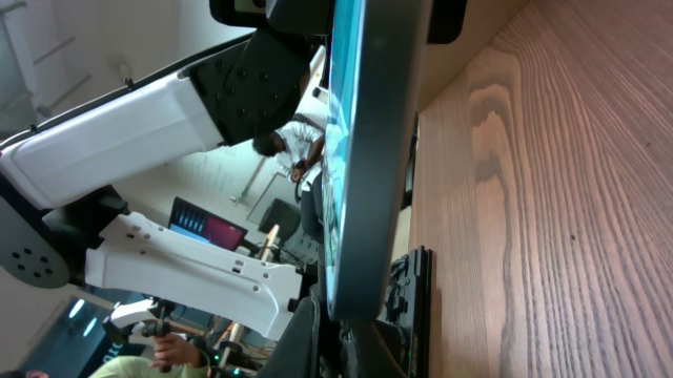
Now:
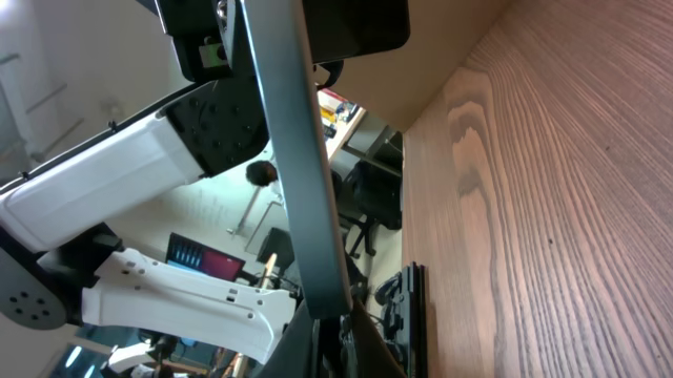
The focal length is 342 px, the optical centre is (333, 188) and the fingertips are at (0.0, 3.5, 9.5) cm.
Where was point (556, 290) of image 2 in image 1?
[575, 288]
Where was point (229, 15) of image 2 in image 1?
out of view
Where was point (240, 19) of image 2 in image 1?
out of view
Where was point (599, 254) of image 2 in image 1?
[627, 255]
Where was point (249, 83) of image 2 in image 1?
[282, 47]
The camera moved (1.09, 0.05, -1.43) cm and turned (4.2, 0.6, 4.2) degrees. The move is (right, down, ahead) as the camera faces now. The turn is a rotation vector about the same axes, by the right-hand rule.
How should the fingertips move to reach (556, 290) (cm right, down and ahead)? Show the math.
In image 1: (575, 288)
Lens distortion: small
With the camera's turn undone = (575, 288) rotated by (-4.2, -0.6, -4.2) degrees = (583, 297)
Parallax in x = 583 - 556 = 27 px
Pixels from centre = 583 - 333 = 250 px
Depth = (focal length · move right - pixels from centre · move ahead) / parallax = (342 · 1.09 - 250 · (-1.43)) / 27 = (372.78 - (-357.5)) / 27 = 730.28 / 27 = 27.0 cm
Right of the camera ≈ 17.8 cm
Down from the camera ≈ 8.2 cm
Offset = (right, down, depth) - fingertips = (17.8, 8.2, 27.0) - (0.0, 3.5, 9.5) = (17.8, 4.7, 17.5) cm
Between the fingers? no
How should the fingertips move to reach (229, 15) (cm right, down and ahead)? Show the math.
In image 1: out of view, so can't triangulate
Depth ≈ 10.3 cm
Right of the camera = (x - centre x) · depth / focal length = (229 - 333) · 10.3 / 342 = -3.1 cm
Down from the camera = (y - centre y) · depth / focal length = (15 - 188) · 10.3 / 342 = -5.2 cm
Offset = (right, down, depth) - fingertips = (-3.1, -5.2, 10.3) - (0.0, 3.5, 9.5) = (-3.1, -8.7, 0.8) cm
Between the fingers? no
